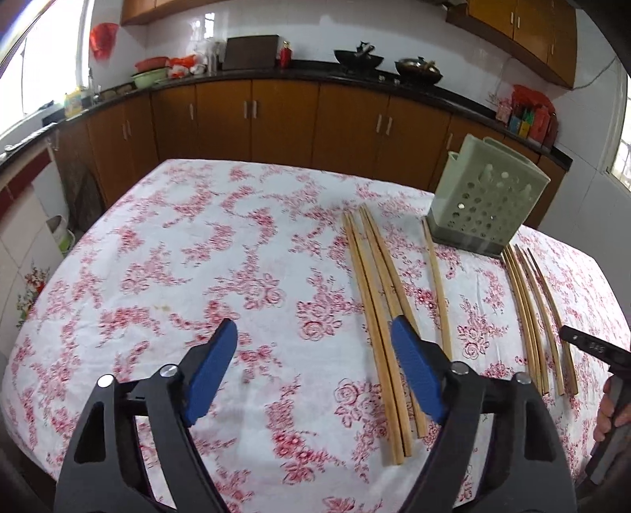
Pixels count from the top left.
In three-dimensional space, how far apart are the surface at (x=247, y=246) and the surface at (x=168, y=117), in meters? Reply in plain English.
The Euclidean distance from the surface at (x=247, y=246) to the surface at (x=168, y=117) measures 1.57 metres.

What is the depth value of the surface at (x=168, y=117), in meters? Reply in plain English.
The surface at (x=168, y=117) is at a depth of 1.18 metres.

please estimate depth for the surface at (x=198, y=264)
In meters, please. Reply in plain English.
The range from the camera to the surface at (x=198, y=264) is 0.21 metres.

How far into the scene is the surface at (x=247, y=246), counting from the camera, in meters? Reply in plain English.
The surface at (x=247, y=246) is at a depth of 0.24 metres.

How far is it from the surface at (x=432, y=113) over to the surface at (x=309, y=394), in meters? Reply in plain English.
Measured point to point, the surface at (x=432, y=113) and the surface at (x=309, y=394) are 1.42 metres apart.

